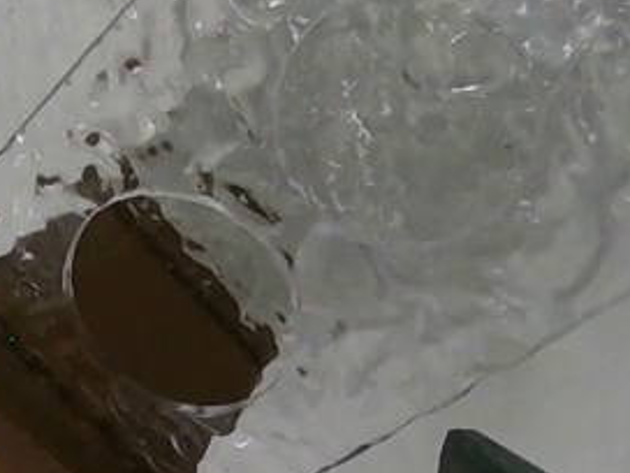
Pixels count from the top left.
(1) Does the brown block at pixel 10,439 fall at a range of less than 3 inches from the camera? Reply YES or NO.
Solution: NO
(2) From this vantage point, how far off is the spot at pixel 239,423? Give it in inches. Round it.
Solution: 6 inches
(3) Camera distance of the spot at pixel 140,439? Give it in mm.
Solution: 159 millimeters
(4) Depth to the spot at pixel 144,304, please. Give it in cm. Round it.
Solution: 15 centimeters
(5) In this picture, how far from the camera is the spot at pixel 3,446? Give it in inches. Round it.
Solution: 6 inches
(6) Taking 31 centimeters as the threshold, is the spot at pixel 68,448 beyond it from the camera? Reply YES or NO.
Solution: NO
